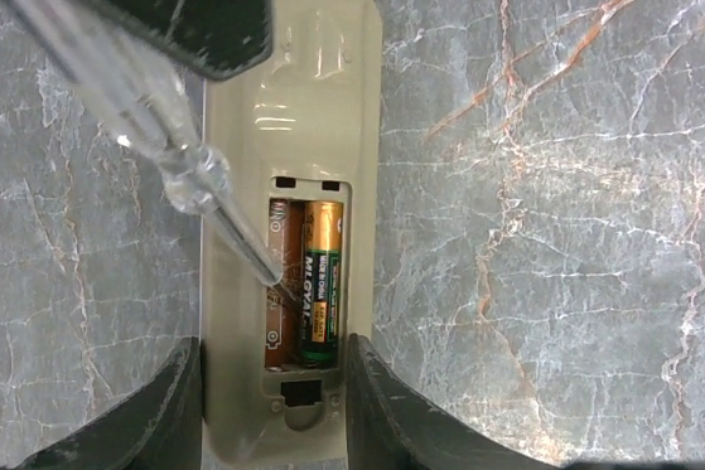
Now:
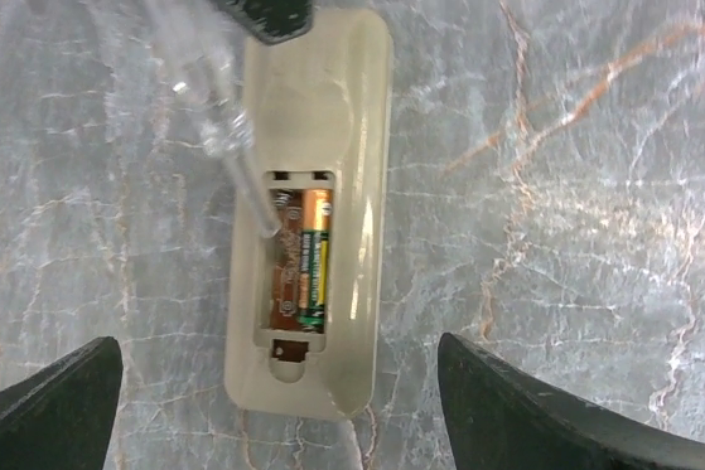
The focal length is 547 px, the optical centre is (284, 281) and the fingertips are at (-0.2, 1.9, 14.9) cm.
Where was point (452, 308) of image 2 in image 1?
[446, 287]
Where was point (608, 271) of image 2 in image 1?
[612, 235]
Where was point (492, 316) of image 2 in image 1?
[490, 293]
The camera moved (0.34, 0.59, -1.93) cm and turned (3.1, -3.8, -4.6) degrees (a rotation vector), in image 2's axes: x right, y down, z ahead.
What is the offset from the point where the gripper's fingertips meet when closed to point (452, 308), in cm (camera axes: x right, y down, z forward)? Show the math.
Same point in image 1: (446, 287)
Lens distortion: small
Corrected for the turn = (446, 287) rotated by (-3.1, 3.8, 4.6) degrees = (485, 332)
Shift in x = 485 − 452 = 33 px
Pixels from centre = 485 − 284 = 201 px
Depth = (focal length × move right − pixels from centre × move ahead) ÷ shift = (547 × 0.34 − 201 × (-1.93)) ÷ 33 = (185.98 − (-387.93)) ÷ 33 = 573.91 ÷ 33 = 17.4 cm
Right of the camera = (x − centre x) × depth ÷ focal length = (452 − 284) × 17.4 ÷ 547 = 5.3 cm
Down from the camera = (y − centre y) × depth ÷ focal length = (308 − 281) × 17.4 ÷ 547 = 0.9 cm
Offset = (right, down, depth) − fingertips = (5.3, 0.9, 17.4) − (-0.2, 1.9, 14.9) = (5.5, -1.0, 2.5) cm
If I closed now, would that point be between the fingertips? no
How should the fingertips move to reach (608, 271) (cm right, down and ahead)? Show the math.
Same point in image 1: (612, 235)
Lens distortion: small
Corrected for the turn = (612, 235) rotated by (-3.1, 3.8, 4.6) degrees = (664, 292)
Shift in x = 664 − 608 = 56 px
Pixels from centre = 664 − 284 = 380 px
Depth = (focal length × move right − pixels from centre × move ahead) ÷ shift = (547 × 0.34 − 380 × (-1.93)) ÷ 56 = (185.98 − (-733.4)) ÷ 56 = 919.38 ÷ 56 = 16.4 cm
Right of the camera = (x − centre x) × depth ÷ focal length = (608 − 284) × 16.4 ÷ 547 = 9.7 cm
Down from the camera = (y − centre y) × depth ÷ focal length = (271 − 281) × 16.4 ÷ 547 = -0.3 cm
Offset = (right, down, depth) − fingertips = (9.7, -0.3, 16.4) − (-0.2, 1.9, 14.9) = (9.9, -2.2, 1.5) cm
If I closed now, would that point be between the fingertips? no
